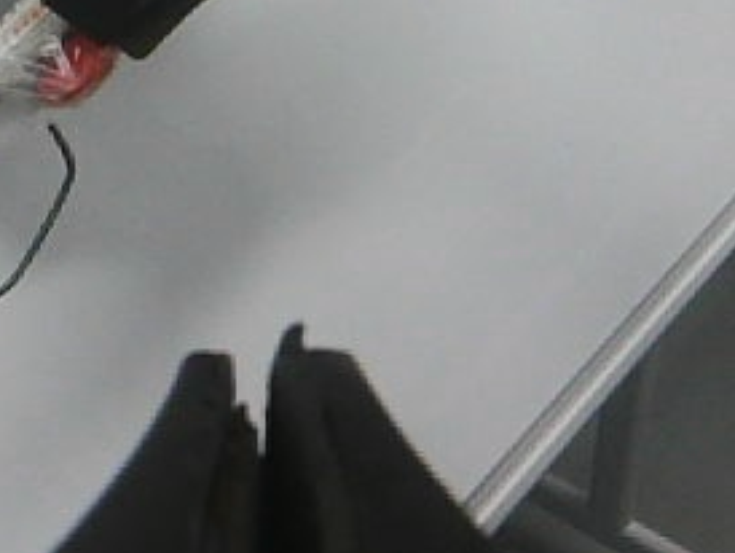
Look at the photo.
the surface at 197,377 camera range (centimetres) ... 12
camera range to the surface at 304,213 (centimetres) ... 45
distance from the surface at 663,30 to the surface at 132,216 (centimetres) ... 30
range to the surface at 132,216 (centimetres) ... 40
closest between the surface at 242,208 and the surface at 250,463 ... surface at 250,463
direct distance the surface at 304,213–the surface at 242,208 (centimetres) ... 3
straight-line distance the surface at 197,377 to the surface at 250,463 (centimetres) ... 1
